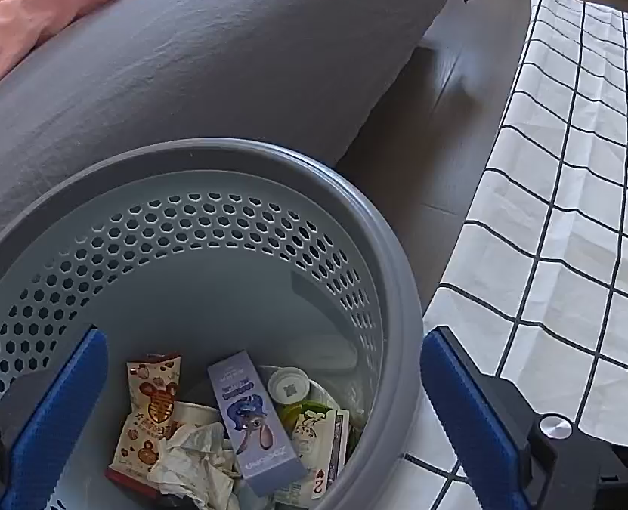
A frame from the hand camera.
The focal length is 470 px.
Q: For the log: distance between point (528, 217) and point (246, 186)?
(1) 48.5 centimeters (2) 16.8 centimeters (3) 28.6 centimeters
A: 2
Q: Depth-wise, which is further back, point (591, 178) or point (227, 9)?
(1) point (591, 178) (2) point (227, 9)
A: 2
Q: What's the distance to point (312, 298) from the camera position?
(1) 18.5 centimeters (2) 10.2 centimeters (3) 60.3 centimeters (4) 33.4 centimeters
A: 4
